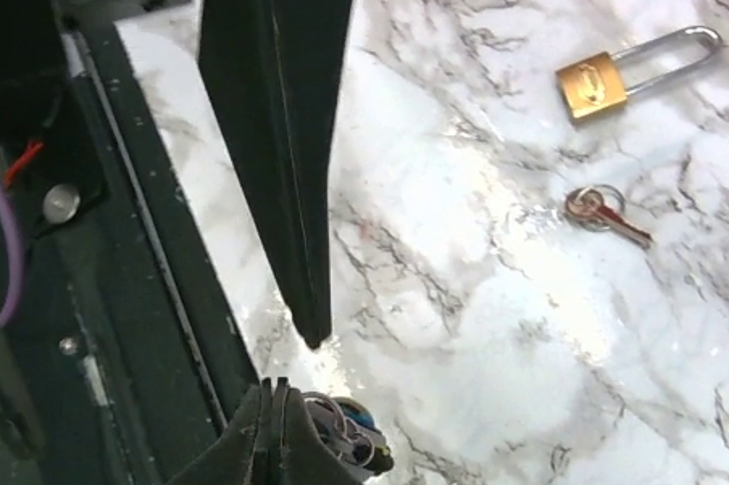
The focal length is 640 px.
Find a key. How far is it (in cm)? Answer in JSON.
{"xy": [586, 210], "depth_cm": 31.3}
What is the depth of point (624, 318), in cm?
29.7
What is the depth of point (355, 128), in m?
0.37
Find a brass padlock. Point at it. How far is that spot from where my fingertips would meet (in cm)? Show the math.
Where the fingertips would meet: pixel (276, 403), depth ≈ 14.9 cm
Brass padlock: pixel (594, 86), depth ≈ 31.4 cm
Ahead = object depth - fingertip depth = 31.4 - 14.9 = 16.5 cm
Right of the fingertips ≈ 15.2 cm
Down from the fingertips ≈ -13.6 cm
Distance = √(ahead² + right² + down²) = √(16.5² + 15.2² + (-13.6)²) = 26.2 cm
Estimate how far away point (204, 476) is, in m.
0.09
